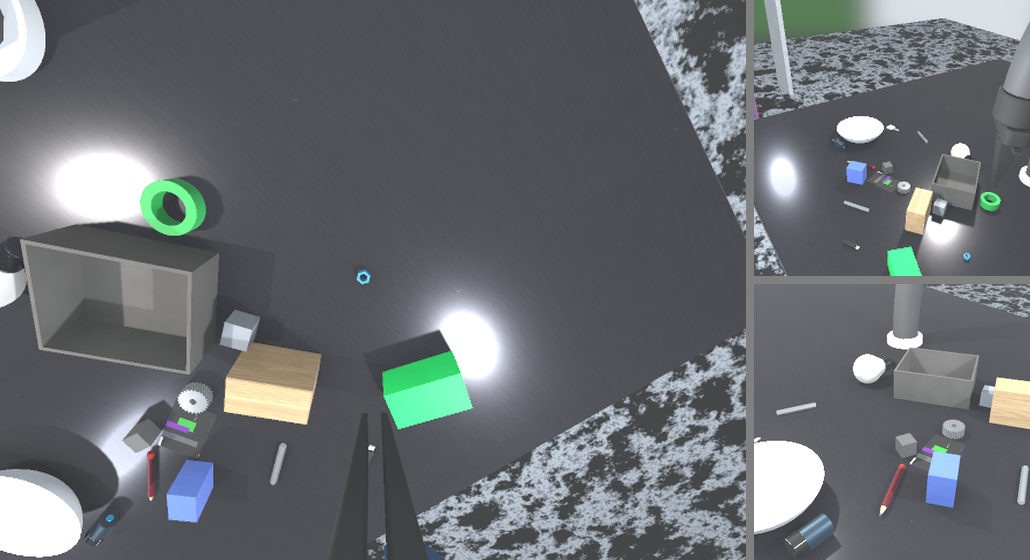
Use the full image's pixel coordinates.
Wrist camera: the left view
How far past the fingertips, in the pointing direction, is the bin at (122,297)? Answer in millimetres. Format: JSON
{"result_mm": 216}
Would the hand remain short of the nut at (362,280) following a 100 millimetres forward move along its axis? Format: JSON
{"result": true}
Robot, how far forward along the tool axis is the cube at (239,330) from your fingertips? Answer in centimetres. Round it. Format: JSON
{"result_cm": 19}
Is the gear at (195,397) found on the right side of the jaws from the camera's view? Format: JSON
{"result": false}
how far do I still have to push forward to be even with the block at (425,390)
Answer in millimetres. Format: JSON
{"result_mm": 182}
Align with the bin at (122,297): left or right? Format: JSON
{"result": "left"}
